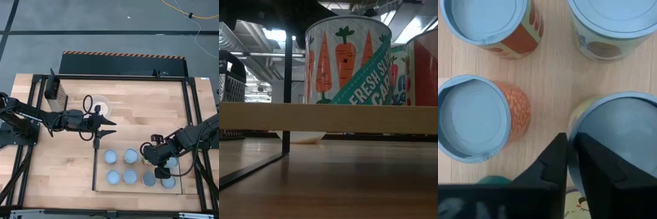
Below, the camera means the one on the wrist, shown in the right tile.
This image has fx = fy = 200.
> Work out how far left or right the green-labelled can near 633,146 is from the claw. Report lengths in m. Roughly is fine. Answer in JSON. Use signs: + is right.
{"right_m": 0.03}
